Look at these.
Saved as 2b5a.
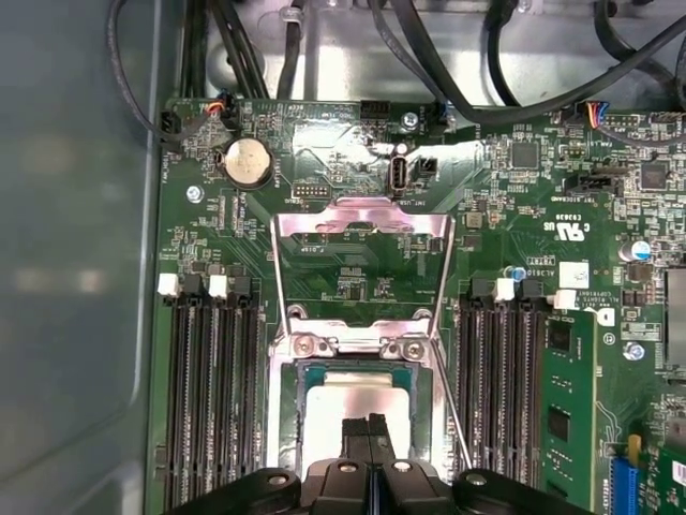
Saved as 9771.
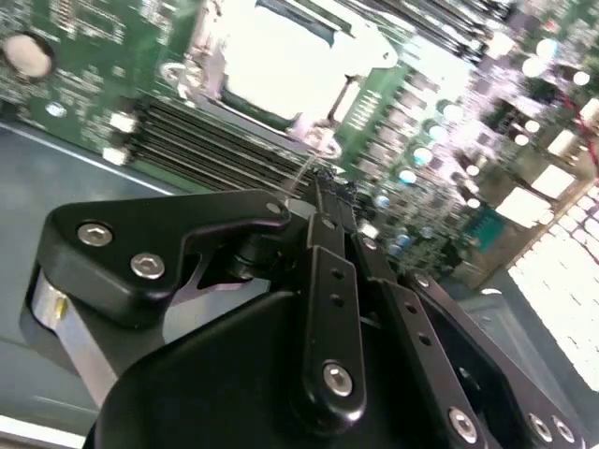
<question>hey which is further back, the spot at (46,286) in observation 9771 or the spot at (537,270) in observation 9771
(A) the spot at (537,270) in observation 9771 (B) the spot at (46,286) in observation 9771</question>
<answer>(A)</answer>
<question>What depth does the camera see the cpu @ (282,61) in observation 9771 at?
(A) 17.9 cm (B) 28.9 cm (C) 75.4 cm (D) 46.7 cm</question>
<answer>(A)</answer>
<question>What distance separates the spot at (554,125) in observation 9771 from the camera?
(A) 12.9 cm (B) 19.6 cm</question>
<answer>(B)</answer>
